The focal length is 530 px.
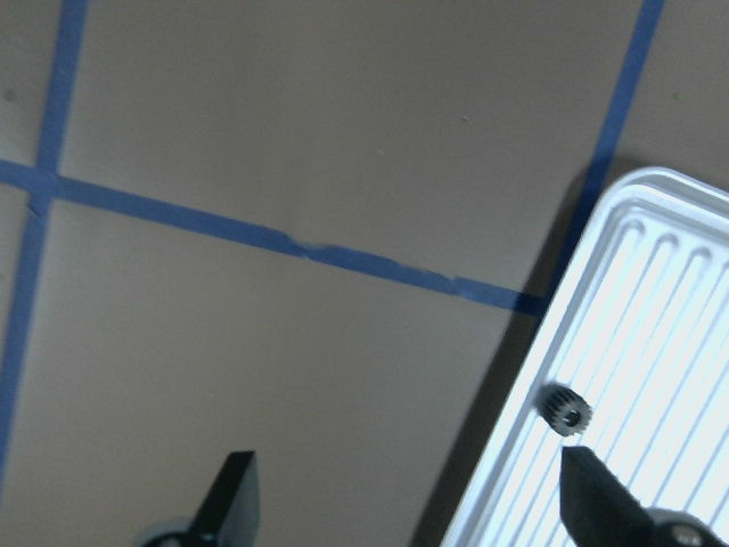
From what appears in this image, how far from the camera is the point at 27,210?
0.745ft

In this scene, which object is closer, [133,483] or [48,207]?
[48,207]

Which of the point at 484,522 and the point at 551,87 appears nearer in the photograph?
the point at 551,87

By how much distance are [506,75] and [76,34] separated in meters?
0.181

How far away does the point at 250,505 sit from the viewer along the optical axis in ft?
0.453

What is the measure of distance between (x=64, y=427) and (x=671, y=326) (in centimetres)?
30.1

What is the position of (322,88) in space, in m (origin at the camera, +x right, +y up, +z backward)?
(-0.019, 0.080, -0.228)

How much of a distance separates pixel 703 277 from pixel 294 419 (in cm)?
21.5

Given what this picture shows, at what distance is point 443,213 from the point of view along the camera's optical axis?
0.803ft

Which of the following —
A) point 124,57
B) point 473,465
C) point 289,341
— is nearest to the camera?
point 124,57

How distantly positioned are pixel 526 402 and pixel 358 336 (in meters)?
0.093

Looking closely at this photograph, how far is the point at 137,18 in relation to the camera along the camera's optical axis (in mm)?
215

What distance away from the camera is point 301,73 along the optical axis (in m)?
0.226

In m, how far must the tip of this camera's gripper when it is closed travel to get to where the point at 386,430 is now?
0.108

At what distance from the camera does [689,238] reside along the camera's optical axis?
0.847ft

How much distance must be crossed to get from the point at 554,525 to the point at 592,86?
0.226 meters

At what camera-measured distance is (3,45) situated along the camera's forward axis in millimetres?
212

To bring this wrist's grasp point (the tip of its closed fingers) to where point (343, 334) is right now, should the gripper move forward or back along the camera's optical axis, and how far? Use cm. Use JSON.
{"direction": "forward", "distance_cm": 9.3}

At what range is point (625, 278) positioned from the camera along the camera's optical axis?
25.9 cm

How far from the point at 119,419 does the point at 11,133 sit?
0.135 meters

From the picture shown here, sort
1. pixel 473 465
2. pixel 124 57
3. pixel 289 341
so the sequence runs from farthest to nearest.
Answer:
1. pixel 473 465
2. pixel 289 341
3. pixel 124 57

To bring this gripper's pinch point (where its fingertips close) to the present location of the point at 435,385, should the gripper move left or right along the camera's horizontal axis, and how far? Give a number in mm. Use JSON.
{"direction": "right", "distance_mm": 22}

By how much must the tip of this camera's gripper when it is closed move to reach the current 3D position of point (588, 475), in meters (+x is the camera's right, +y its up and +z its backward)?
(0.042, 0.009, 0.032)

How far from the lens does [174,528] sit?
0.862 ft

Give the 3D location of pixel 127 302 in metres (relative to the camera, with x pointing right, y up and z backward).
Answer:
(-0.109, -0.013, -0.240)

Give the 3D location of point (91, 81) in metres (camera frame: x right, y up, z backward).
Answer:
(-0.114, 0.079, -0.218)
